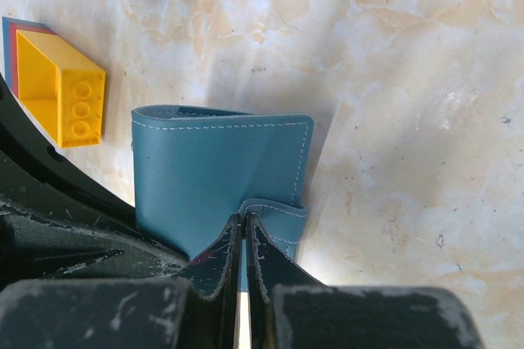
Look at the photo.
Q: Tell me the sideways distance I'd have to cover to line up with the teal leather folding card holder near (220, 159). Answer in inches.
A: Estimate: 0.4 inches left.
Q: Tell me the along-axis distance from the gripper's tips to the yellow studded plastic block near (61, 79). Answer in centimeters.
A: Something like 11.6 centimeters.
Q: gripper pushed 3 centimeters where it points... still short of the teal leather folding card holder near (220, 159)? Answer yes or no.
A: no
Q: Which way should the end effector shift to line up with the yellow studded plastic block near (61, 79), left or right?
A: I'm going with left.
